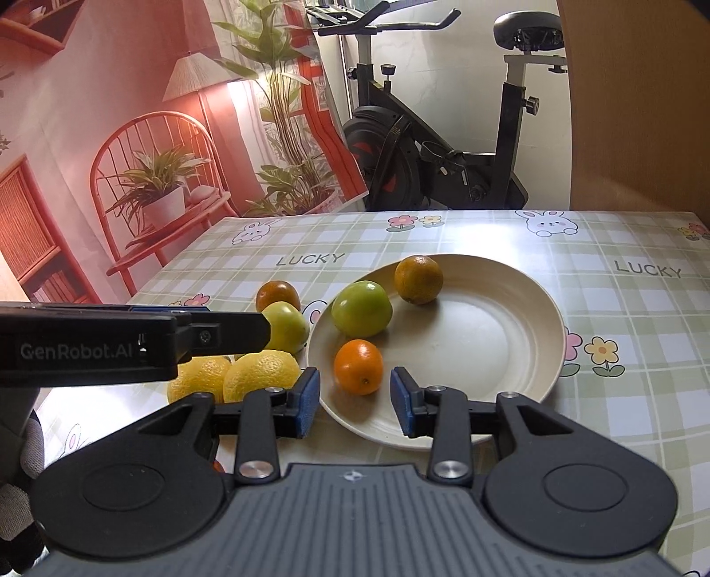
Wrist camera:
How far away from the viewer does the small bright orange located at x=358, y=366 sit in m? approx. 0.211 metres
Compute the depth of the checked tablecloth located at x=621, y=310 in camera coordinates. Answer in m. approx. 0.217 metres
Could you work out the distance between the cream plate located at x=524, y=319 and the greenish-orange citrus located at x=418, y=279 in m? approx. 0.092 metres
Compared with the greenish-orange citrus located at x=418, y=279, is the surface at x=208, y=30 farther from the camera? yep
What distance separates the green round fruit located at x=362, y=308 from the camera in m? approx. 0.253 metres
In this picture, how far from the camera is the surface at x=335, y=55 in m? approx. 1.230 metres
